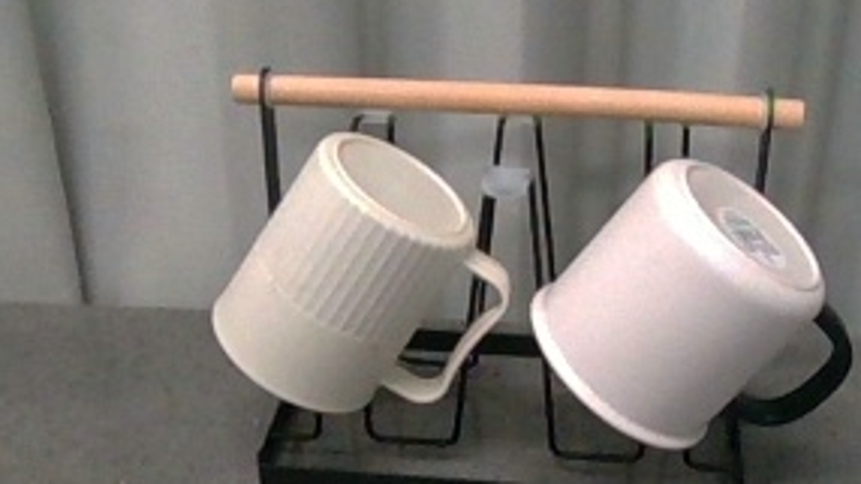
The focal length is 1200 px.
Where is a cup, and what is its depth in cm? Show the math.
Location: (347, 272)
Edges: (296, 405), (442, 180)
Size in the image = sqrt((442 - 296)^2 + (405 - 180)^2) = 268 px
Physical size ≈ 11.4 cm
Depth = focal length * physical size / size in the image = 1200 * 11.4 / 268 = 51.0 cm
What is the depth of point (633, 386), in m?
0.475
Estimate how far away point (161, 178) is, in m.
0.678
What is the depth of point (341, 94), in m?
0.524
